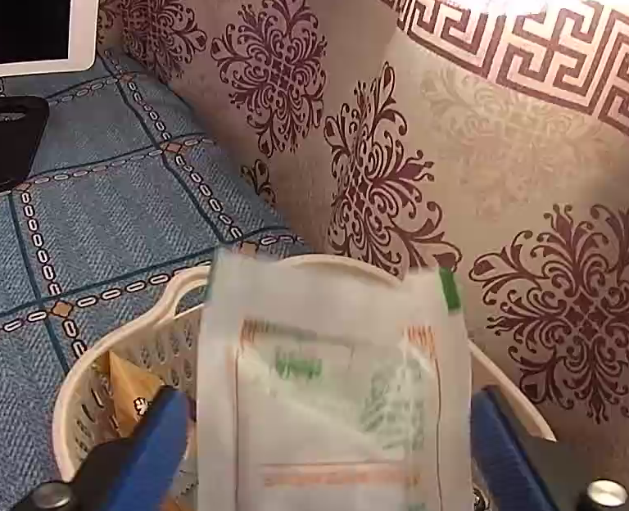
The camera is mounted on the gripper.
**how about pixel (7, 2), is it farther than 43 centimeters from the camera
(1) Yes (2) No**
2

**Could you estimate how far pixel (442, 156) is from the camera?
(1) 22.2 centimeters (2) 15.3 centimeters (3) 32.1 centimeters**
1

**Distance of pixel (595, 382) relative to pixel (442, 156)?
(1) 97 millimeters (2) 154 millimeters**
2

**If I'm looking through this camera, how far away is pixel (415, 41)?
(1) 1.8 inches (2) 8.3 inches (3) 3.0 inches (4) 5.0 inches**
2

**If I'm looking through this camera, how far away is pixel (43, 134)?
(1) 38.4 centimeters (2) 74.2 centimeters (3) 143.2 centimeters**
1

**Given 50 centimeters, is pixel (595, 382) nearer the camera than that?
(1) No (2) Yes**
2

